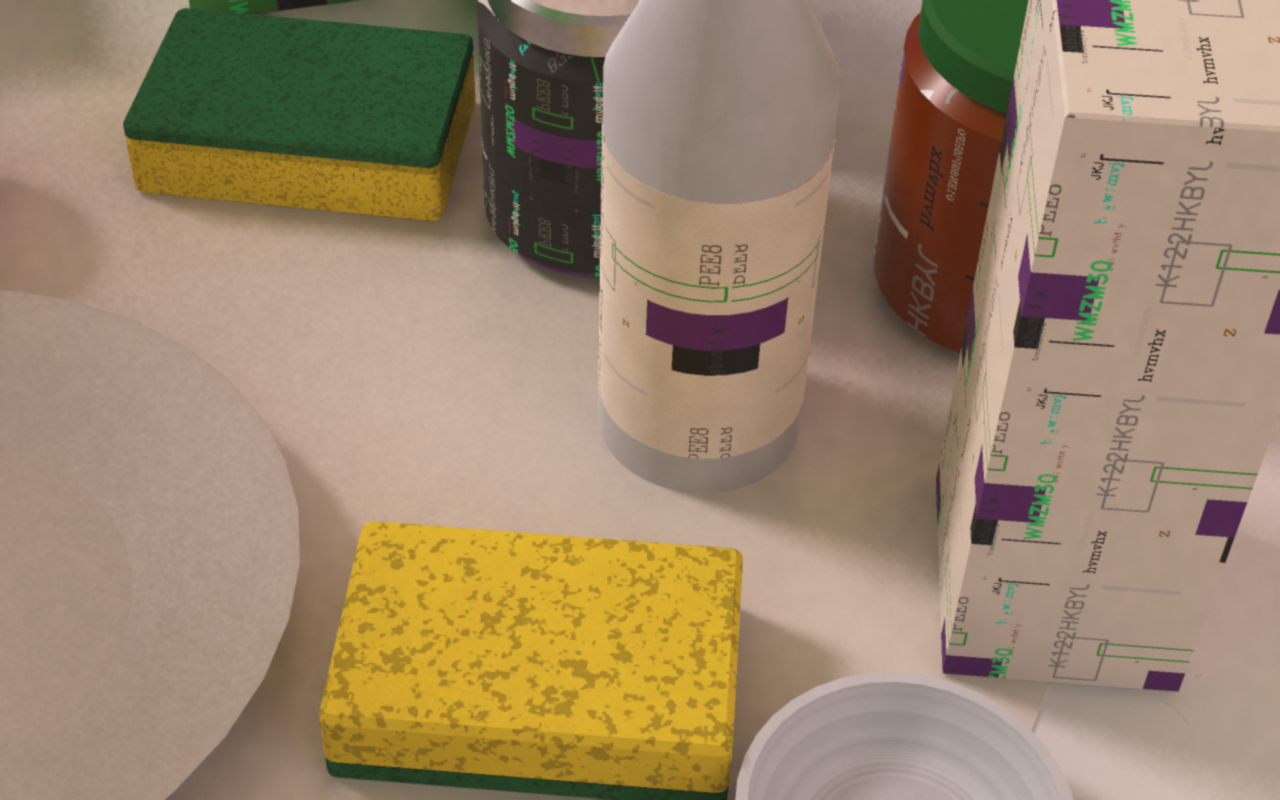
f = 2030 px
### Give an estimate of the distance between the sponge @ <535, 664> and the surface at <1262, 675>. Report lengths in mm. Digits only.
200

### Which is further into the scene, the surface at <890, 667> or the surface at <383, 161>?
surface at <383, 161>

### what is distance of the sponge @ <535, 664> to the camera
Report lengths in mm. Digits only.
516

### Which one is closer up, the surface at <936, 410> or the surface at <1173, 588>?
surface at <1173, 588>

### From the camera, how far is the surface at <39, 656> in mm? Digits only.
541

### What distance is there between the surface at <39, 656> and the surface at <936, 410> in mm? Digits only.
271

